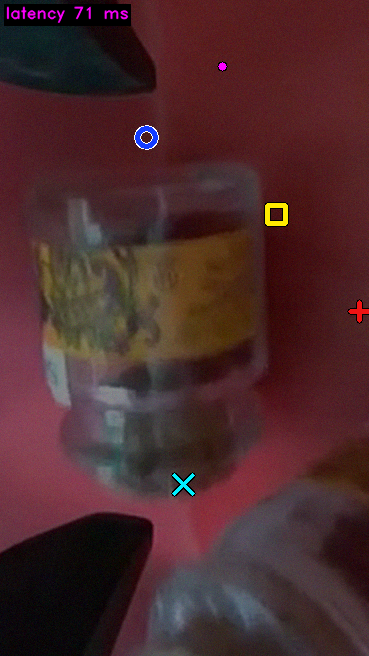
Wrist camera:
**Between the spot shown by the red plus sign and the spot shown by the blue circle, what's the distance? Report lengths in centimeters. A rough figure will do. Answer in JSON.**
{"answer_cm": 6}

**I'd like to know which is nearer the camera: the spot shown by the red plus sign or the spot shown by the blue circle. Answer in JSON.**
{"answer": "spot shown by the red plus sign"}

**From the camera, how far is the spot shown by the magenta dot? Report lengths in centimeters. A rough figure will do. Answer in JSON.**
{"answer_cm": 12}

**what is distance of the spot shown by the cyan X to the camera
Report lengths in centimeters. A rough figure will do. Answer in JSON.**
{"answer_cm": 11}

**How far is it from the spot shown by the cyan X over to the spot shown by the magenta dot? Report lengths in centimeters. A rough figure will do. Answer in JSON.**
{"answer_cm": 8}

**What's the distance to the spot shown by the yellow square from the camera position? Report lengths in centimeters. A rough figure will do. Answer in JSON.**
{"answer_cm": 12}

